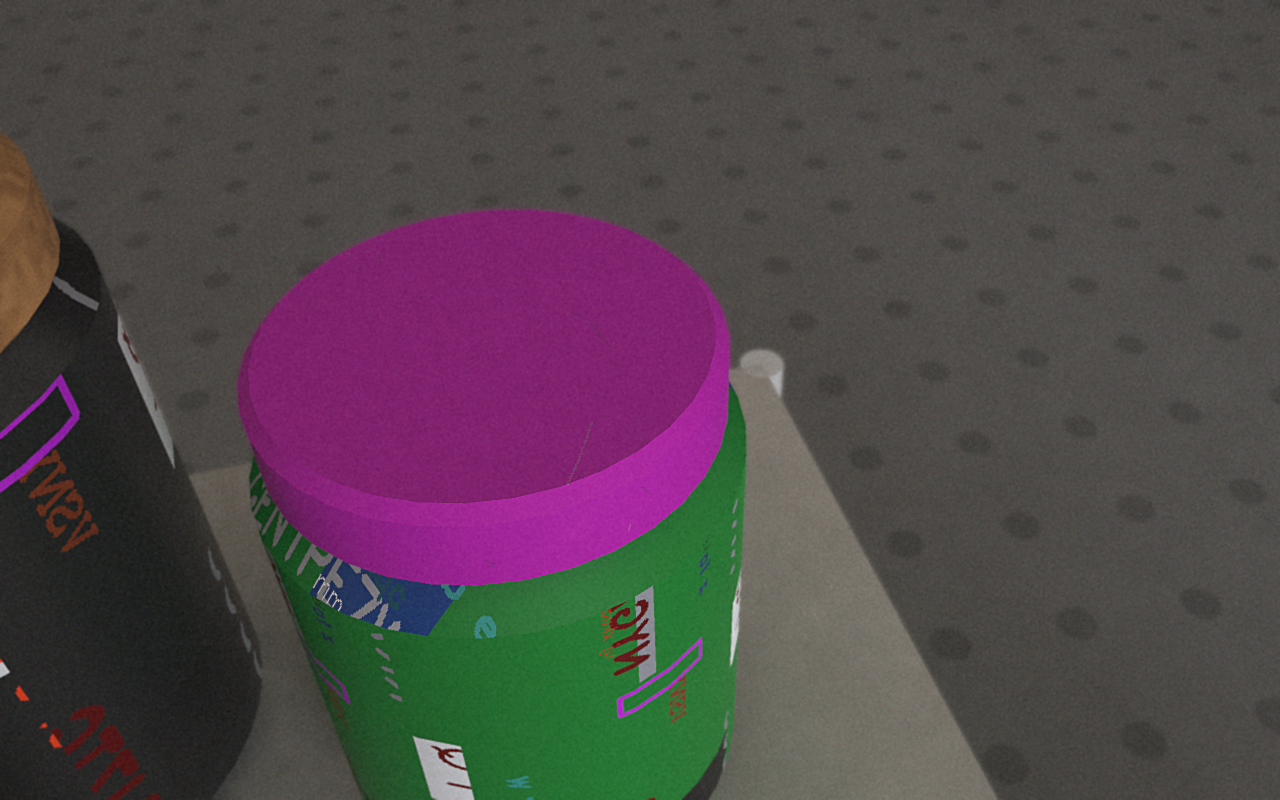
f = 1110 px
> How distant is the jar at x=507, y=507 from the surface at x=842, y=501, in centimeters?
44.8
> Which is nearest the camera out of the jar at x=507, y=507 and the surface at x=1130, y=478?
jar at x=507, y=507
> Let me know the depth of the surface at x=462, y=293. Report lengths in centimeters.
16.5
